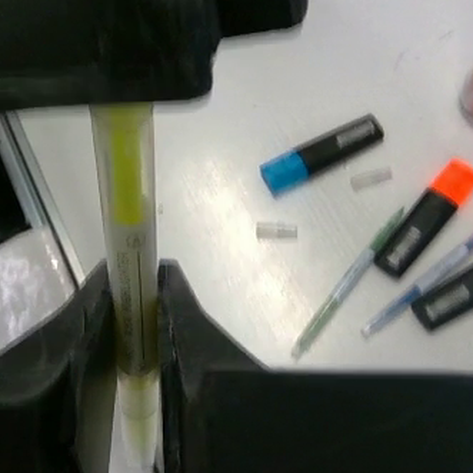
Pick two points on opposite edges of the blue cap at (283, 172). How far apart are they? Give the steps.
Actual size ≈ 3.5 cm
Edge pixels: (265, 182), (303, 163)
Size in pixels = sqrt((303 - 265)^2 + (182 - 163)^2) = 42 px
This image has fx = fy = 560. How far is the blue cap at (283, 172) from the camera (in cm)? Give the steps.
Depth = focal length * actual size / size in pixels = 560 * 3.5 / 42 = 46.7 cm
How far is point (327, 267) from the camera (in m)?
0.443
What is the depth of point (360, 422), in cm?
3.2
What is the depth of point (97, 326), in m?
0.096
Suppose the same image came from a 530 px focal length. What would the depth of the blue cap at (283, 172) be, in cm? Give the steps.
Depth = focal length * actual size / size in pixels = 530 * 3.5 / 42 = 44.2 cm
